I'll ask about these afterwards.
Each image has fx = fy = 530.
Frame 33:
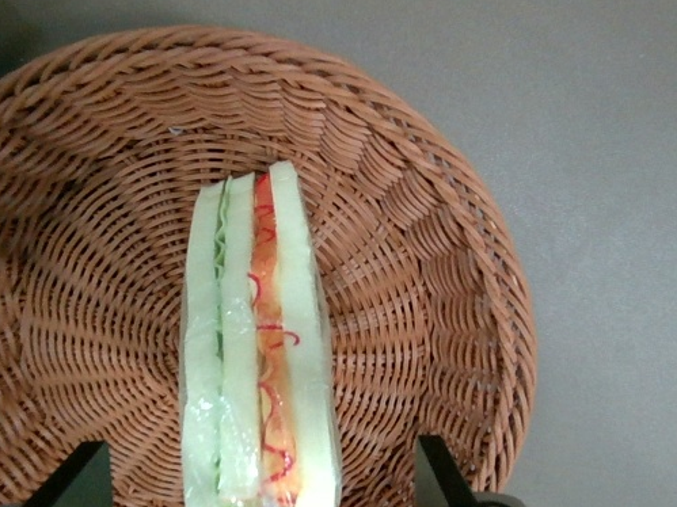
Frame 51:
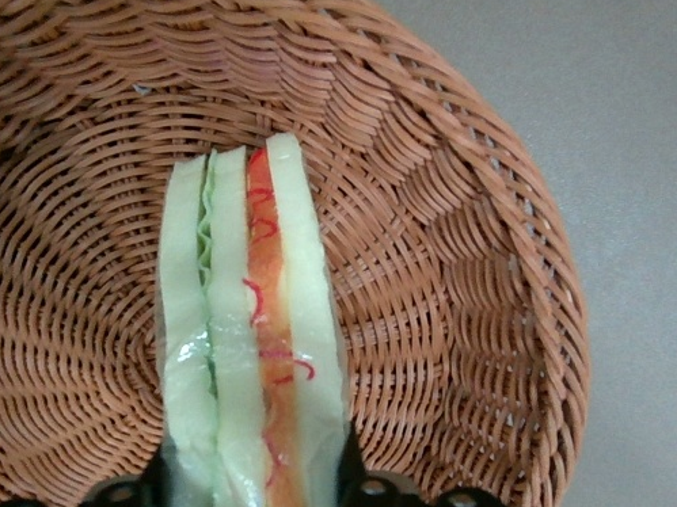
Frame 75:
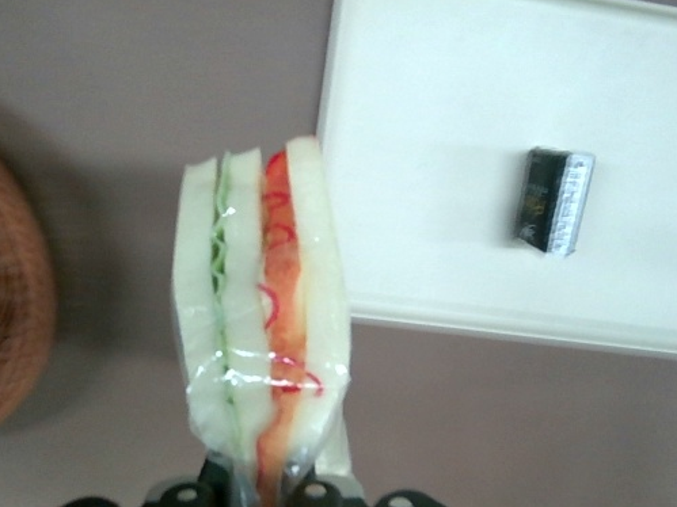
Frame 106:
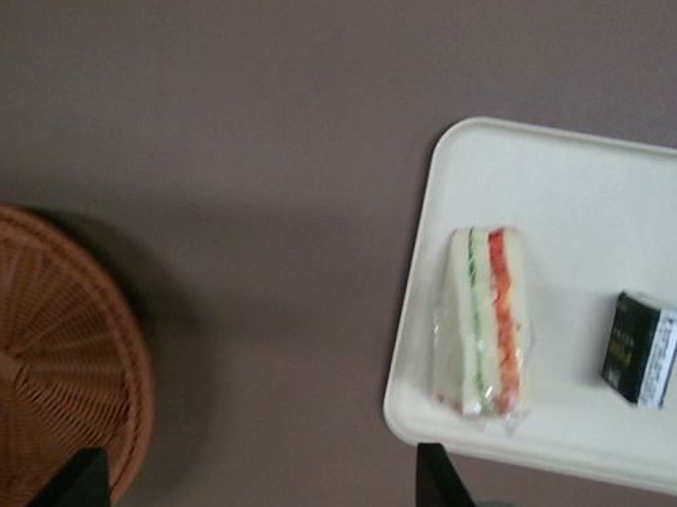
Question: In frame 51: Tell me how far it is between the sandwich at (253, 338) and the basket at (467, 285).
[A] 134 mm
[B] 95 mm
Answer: [B] 95 mm

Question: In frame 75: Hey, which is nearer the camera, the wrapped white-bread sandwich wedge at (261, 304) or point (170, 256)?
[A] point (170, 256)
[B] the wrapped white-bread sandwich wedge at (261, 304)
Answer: [B] the wrapped white-bread sandwich wedge at (261, 304)

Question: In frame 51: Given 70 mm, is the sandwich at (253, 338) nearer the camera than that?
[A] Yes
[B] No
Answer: [B] No

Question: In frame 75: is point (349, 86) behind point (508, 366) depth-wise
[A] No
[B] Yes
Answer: [A] No

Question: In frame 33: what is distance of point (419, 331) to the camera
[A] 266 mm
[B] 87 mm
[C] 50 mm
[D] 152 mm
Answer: [A] 266 mm

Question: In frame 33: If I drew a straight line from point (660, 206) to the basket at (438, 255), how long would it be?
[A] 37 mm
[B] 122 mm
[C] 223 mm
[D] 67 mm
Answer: [B] 122 mm

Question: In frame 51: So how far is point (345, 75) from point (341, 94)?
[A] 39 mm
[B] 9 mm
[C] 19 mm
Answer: [B] 9 mm

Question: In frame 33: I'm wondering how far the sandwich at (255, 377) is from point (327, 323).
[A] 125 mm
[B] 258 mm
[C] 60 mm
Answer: [C] 60 mm

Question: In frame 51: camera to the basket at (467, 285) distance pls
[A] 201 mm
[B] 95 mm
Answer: [A] 201 mm

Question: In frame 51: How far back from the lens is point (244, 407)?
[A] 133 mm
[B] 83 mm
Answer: [A] 133 mm

